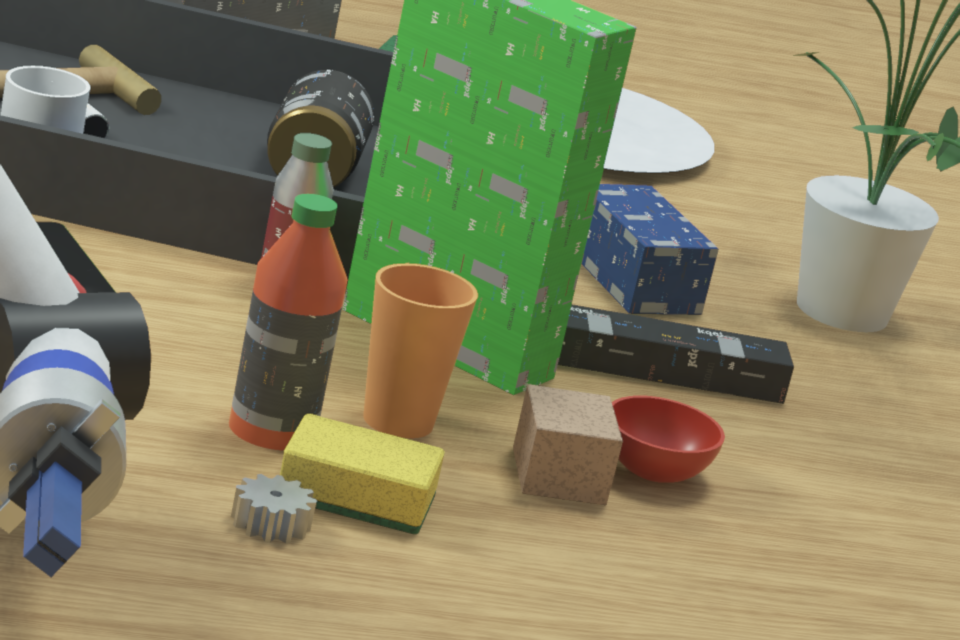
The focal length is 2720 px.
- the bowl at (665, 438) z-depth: 2.1m
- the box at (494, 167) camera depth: 2.1m
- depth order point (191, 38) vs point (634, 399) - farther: Point (191, 38)
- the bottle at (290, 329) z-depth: 1.9m
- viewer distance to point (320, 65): 2.6m
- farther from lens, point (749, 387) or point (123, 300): Point (749, 387)
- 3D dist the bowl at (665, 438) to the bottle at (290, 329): 0.3m
